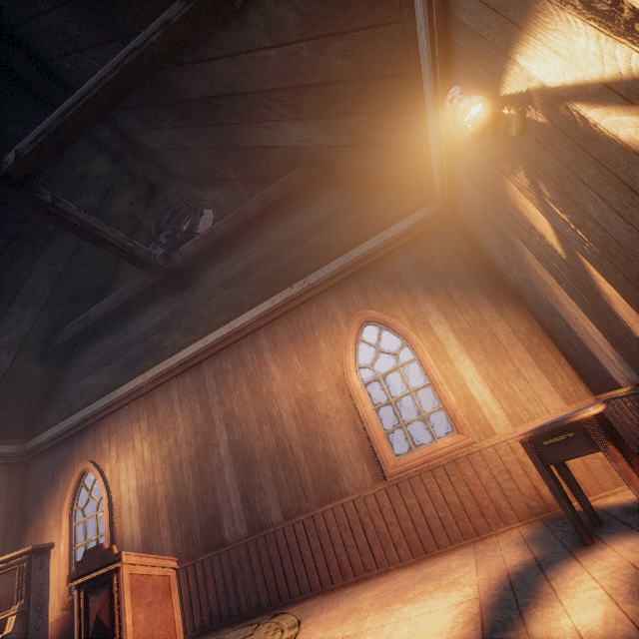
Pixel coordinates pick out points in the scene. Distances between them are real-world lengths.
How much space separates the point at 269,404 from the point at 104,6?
5739mm

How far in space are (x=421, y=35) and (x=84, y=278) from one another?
7.91 m

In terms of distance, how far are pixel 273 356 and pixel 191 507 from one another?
8.76 feet

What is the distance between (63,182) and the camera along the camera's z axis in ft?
21.5

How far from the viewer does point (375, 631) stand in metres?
2.47

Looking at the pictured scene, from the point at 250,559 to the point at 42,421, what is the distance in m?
6.05

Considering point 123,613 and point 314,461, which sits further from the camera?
point 314,461

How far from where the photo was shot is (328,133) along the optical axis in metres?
4.73

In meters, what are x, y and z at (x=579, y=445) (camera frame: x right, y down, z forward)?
(2.03, 0.99, 2.49)

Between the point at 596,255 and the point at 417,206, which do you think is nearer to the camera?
the point at 596,255

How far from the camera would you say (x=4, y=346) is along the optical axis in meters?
6.45

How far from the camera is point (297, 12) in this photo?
3293 millimetres

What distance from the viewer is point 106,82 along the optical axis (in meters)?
3.52

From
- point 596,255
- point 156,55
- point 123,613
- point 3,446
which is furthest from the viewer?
point 3,446

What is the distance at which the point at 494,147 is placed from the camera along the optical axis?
2.82 m

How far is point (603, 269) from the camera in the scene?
7.61 ft

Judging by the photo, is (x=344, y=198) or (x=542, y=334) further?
(x=344, y=198)

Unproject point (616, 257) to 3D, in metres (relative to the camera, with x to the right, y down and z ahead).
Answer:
(1.99, -0.42, 2.14)

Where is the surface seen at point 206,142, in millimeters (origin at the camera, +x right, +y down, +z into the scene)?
(-2157, -3374, 6082)

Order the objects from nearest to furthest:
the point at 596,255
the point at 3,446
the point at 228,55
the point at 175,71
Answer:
the point at 596,255 < the point at 228,55 < the point at 175,71 < the point at 3,446

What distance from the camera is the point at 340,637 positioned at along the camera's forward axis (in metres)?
2.61

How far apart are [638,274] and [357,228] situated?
3.92 meters

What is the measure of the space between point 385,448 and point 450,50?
13.8 feet
